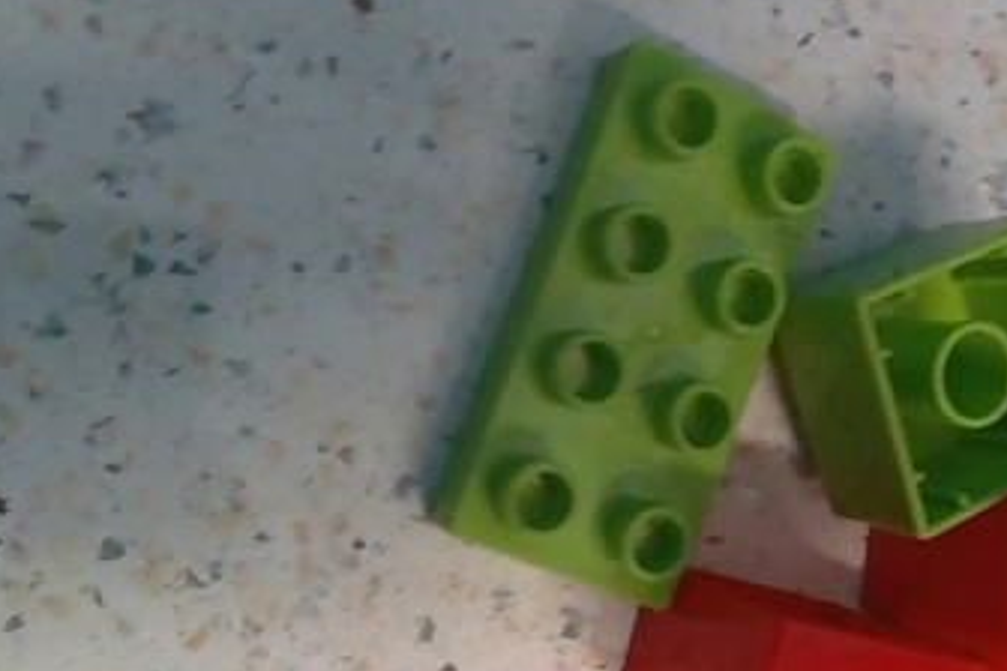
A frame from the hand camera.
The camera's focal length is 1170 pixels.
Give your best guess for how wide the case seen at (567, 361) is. not visible
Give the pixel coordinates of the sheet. not in view
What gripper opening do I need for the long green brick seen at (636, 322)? roughly 0.032 metres
